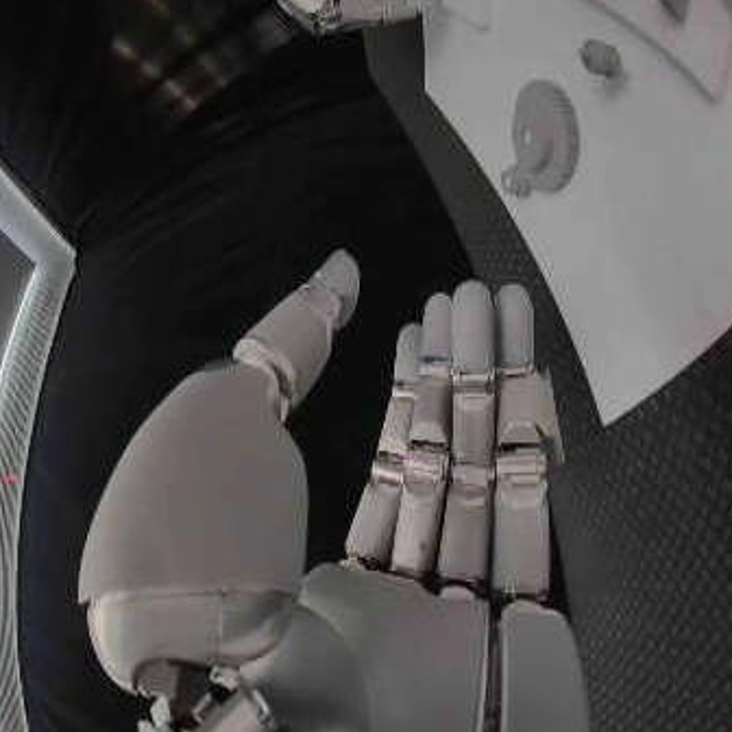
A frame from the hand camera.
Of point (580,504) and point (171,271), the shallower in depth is point (580,504).
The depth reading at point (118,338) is 95.0 cm.
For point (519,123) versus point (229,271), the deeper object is point (229,271).
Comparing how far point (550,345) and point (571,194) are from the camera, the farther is point (550,345).
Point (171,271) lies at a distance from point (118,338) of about 32.4 cm.
